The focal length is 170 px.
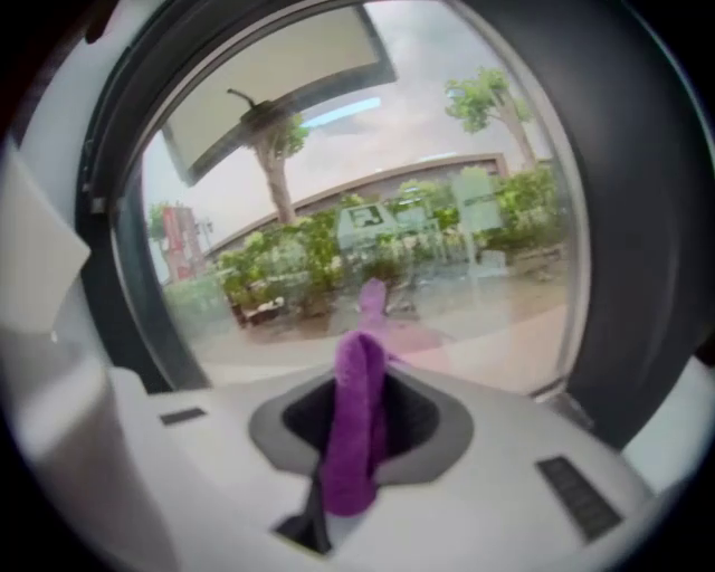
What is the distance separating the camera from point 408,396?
0.08 metres

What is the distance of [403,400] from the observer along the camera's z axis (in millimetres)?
79
